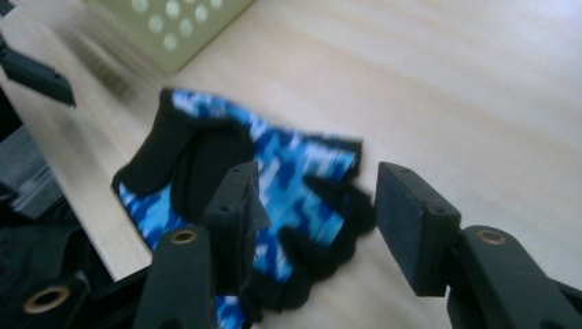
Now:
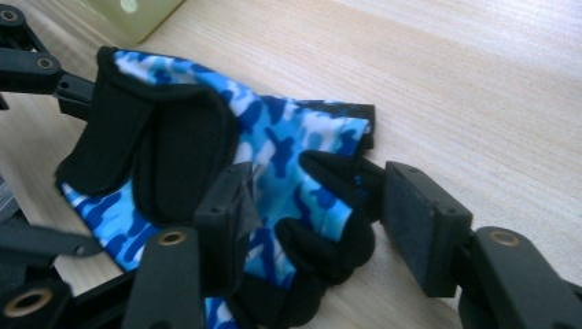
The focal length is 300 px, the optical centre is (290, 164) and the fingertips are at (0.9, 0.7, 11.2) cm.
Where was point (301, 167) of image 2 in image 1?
[304, 184]
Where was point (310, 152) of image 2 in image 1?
[310, 175]
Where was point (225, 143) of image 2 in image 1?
[243, 160]
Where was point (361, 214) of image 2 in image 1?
[349, 226]
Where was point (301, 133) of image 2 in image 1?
[303, 158]
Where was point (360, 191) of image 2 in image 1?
[348, 208]
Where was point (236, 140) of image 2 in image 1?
[251, 159]
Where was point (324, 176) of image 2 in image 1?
[324, 191]
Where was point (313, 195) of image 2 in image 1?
[315, 207]
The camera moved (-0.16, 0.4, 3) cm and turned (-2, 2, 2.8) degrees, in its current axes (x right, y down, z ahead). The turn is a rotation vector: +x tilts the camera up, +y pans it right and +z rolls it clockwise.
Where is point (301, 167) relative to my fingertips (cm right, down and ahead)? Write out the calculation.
Same point in image 1: (304, 184)
Lens distortion: small
With the camera's turn undone = (304, 184) rotated by (2, -2, -2.8) degrees = (294, 173)
Disparity in x = 294 - 301 = -7 px, too small to triangulate
Depth by eye ~ 11.0 cm
Right of the camera = (x - centre x) * depth / focal length = (301 - 290) * 11.0 / 300 = 0.4 cm
Down from the camera = (y - centre y) * depth / focal length = (167 - 164) * 11.0 / 300 = 0.1 cm
From the fingertips = (right, down, depth) - fingertips = (0.4, 0.1, 11.0) - (0.9, 0.7, 11.2) = (-0.5, -0.6, -0.2) cm
Would the fingertips close on that exact spot? yes
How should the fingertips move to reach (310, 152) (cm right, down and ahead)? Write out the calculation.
Same point in image 1: (310, 175)
Lens distortion: small, but the parallax is too slight for a reliable depth
Depth by eye ~ 11.0 cm
Right of the camera = (x - centre x) * depth / focal length = (310 - 290) * 11.0 / 300 = 0.7 cm
Down from the camera = (y - centre y) * depth / focal length = (152 - 164) * 11.0 / 300 = -0.4 cm
From the fingertips = (right, down, depth) - fingertips = (0.7, -0.4, 11.0) - (0.9, 0.7, 11.2) = (-0.2, -1.1, -0.2) cm
Would the fingertips close on that exact spot? maybe
